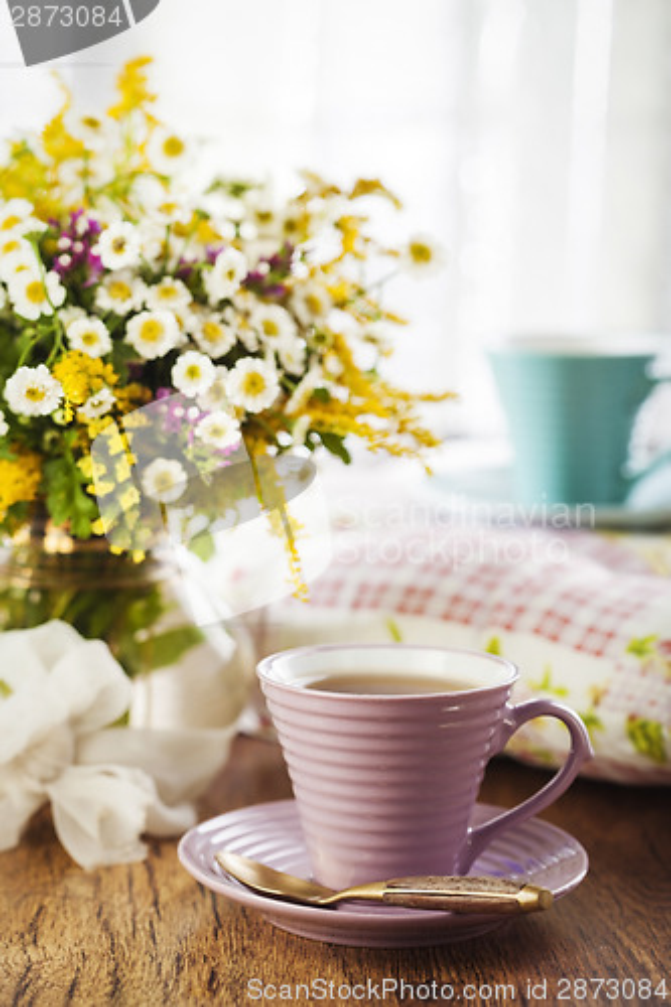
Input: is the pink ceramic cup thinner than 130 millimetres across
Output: Yes
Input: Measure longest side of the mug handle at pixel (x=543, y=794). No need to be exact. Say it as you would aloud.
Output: Seventy millimetres
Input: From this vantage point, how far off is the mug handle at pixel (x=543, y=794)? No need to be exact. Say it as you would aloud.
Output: Six hundred eighty-seven millimetres
